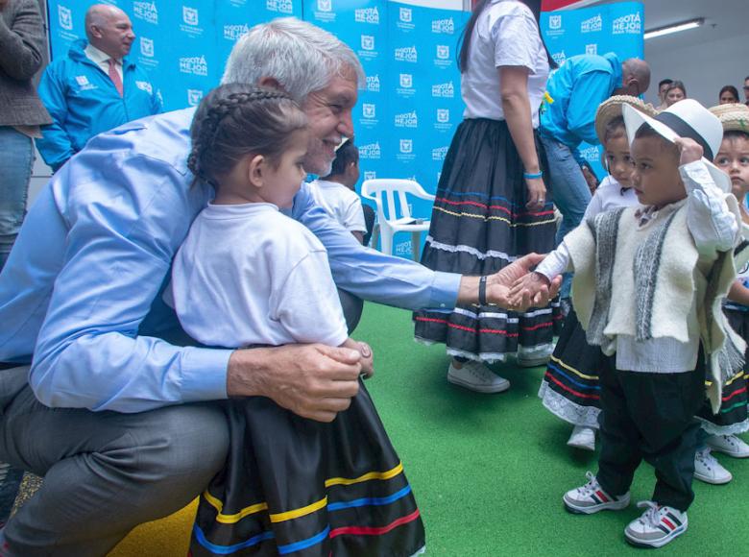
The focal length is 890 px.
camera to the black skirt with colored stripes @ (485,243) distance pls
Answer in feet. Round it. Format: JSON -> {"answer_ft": 9}
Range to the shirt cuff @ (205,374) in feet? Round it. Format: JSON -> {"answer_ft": 5}
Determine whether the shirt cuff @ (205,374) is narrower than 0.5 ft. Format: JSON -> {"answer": true}
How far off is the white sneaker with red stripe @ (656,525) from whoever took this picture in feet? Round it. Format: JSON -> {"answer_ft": 7}
